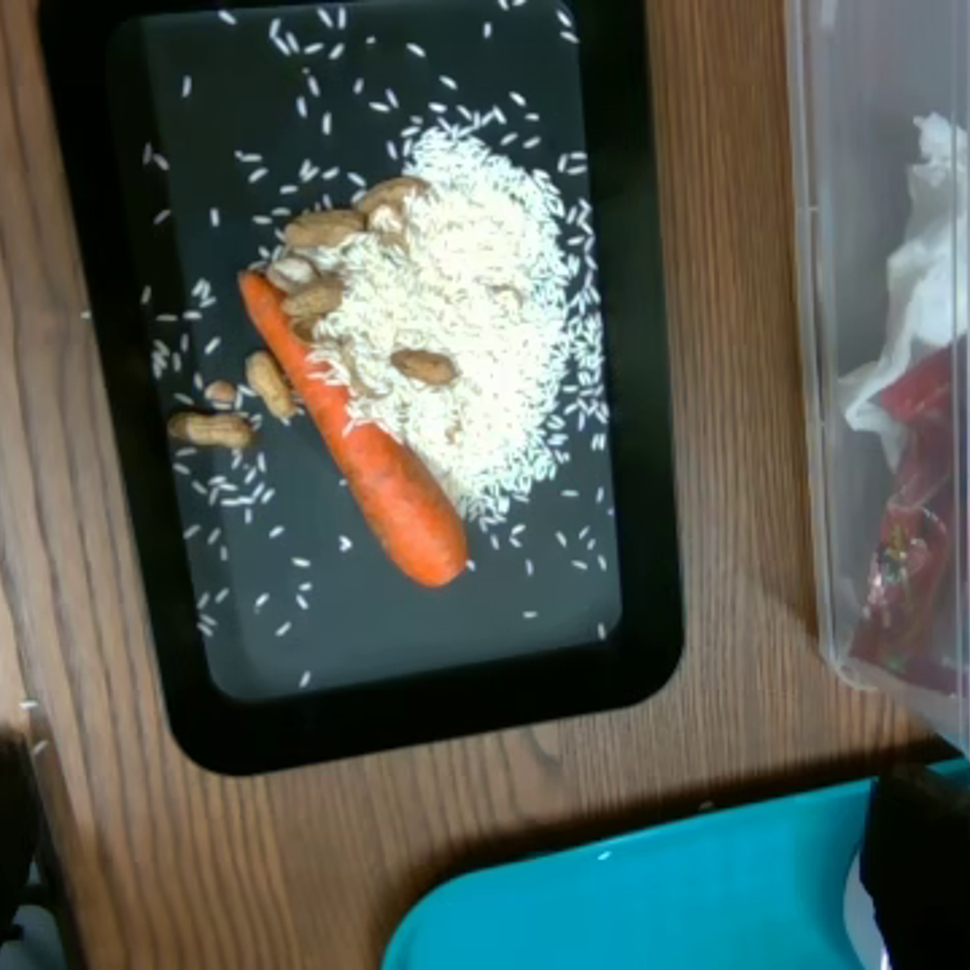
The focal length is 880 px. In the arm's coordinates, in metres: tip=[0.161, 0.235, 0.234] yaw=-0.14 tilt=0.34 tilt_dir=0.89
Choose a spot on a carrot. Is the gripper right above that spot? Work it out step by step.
Carrot: pixel (410, 515)
Going straight down, the gripper lands at: (334, 475)
Gap right in the picture ~ 0.026 m
Gap up in the picture ~ -0.012 m
Picture right, in the arm's axes = (cos(yaw), sin(yaw)) = (cos(-0.14), sin(-0.14)) = (0.990, -0.140)
Picture up, in the arm's axes = (-sin(yaw), cos(yaw)) = (0.140, 0.990)
Move = gap right * picture right + gap up * picture up = 0.026 * (0.990, -0.140) + (-0.012) * (0.140, 0.990) = (0.024, -0.016) m
Goal = tip + move = (0.161, 0.235) + (0.024, -0.016) = (0.185, 0.219) m
Length of the move = sqrt(0.024**2 + (-0.016)**2) = 0.029 m
Lined up (within 0.02 m)? 0.029 >= 0.02, so no
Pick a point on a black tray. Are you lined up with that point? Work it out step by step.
Black tray: pixel (548, 637)
Going straight down, the gripper lands at: (334, 475)
Gap right in the picture ~ 0.086 m
Gap up in the picture ~ -0.068 m
Picture right, in the arm's axes = (cos(yaw), sin(yaw)) = (cos(-0.14), sin(-0.14)) = (0.990, -0.140)
Picture up, in the arm's axes = (-sin(yaw), cos(yaw)) = (0.140, 0.990)
Move = gap right * picture right + gap up * picture up = 0.086 * (0.990, -0.140) + (-0.068) * (0.140, 0.990) = (0.076, -0.079) m
Goal = tip + move = (0.161, 0.235) + (0.076, -0.079) = (0.237, 0.156) m
Length of the move = sqrt(0.076**2 + (-0.079)**2) = 0.110 m
Lined up (within 0.02 m)? 0.110 >= 0.02, so no
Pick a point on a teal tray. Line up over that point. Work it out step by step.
Teal tray: pixel (709, 890)
Going straight down, the gripper lands at: (334, 475)
Gap right in the picture ~ 0.166 m
Gap up in the picture ~ -0.191 m
Picture right, in the arm's axes = (cos(yaw), sin(yaw)) = (cos(-0.14), sin(-0.14)) = (0.990, -0.140)
Picture up, in the arm's axes = (-sin(yaw), cos(yaw)) = (0.140, 0.990)
Move = gap right * picture right + gap up * picture up = 0.166 * (0.990, -0.140) + (-0.191) * (0.140, 0.990) = (0.138, -0.212) m
Goal = tip + move = (0.161, 0.235) + (0.138, -0.212) = (0.299, 0.023) m
Length of the move = sqrt(0.138**2 + (-0.212)**2) = 0.253 m
Lined up already (within 0.02 m)? 0.253 >= 0.02, so no
